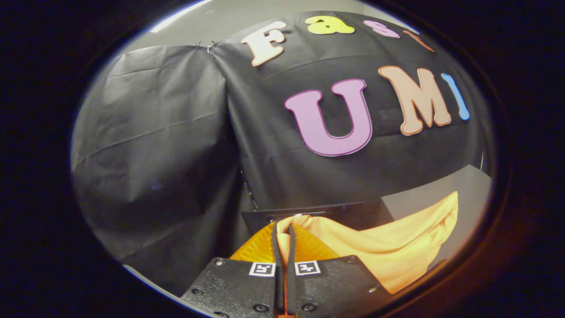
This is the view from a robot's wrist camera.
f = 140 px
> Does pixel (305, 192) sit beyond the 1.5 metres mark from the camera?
No.
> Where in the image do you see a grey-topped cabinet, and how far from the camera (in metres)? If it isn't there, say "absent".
absent
